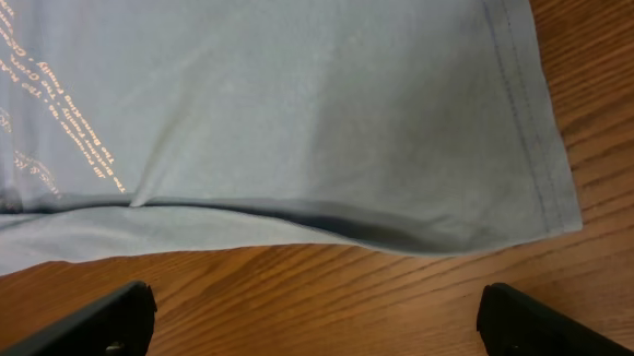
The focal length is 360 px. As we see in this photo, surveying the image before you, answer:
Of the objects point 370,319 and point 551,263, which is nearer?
point 551,263

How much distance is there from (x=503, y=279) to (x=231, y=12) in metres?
0.20

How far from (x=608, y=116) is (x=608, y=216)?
52 millimetres

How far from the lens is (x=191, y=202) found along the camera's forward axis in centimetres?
23.6

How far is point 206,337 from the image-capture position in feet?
1.00

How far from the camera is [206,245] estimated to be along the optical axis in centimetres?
25.1

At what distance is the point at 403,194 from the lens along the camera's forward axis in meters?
0.19

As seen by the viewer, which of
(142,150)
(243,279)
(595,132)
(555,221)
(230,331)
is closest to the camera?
(595,132)

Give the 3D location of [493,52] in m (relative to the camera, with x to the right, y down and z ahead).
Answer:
(0.076, -0.054, 0.151)

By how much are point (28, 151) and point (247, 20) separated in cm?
20.4

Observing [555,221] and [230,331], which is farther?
[230,331]

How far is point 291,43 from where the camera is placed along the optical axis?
0.17 m

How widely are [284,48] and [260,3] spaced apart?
0.076 ft

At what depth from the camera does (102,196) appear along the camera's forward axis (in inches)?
10.10

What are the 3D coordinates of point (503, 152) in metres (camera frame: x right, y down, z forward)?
(0.089, -0.012, 0.169)

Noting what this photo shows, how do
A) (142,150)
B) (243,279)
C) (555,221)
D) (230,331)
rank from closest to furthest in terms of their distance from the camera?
(555,221)
(142,150)
(243,279)
(230,331)

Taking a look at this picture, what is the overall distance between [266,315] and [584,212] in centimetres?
21.3

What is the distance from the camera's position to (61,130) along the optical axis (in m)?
0.24

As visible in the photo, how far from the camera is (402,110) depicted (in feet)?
0.56

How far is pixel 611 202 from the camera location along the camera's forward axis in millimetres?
167

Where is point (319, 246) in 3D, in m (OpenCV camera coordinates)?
(0.002, 0.043, 0.226)

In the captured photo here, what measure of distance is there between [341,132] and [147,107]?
4.68 inches

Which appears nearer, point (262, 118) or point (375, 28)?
point (375, 28)
